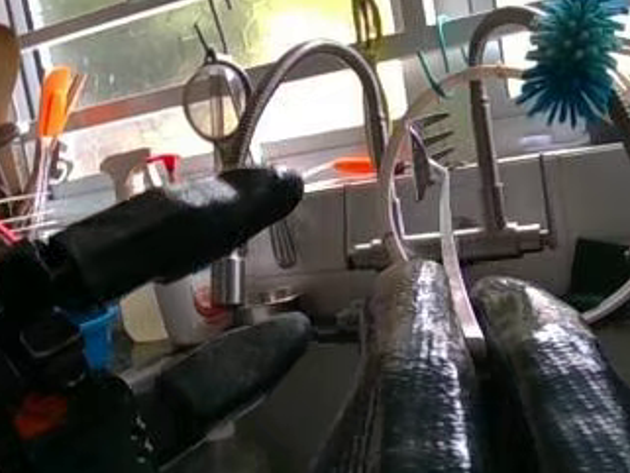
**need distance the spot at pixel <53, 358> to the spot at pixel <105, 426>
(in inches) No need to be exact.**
1 in

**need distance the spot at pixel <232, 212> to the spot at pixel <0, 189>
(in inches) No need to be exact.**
28 in

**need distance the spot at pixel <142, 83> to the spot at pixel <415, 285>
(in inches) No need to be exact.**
35 in

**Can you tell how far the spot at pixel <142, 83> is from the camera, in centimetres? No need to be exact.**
93 cm

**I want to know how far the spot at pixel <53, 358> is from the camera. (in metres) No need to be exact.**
0.20 m

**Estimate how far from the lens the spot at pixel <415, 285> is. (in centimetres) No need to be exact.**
9 cm

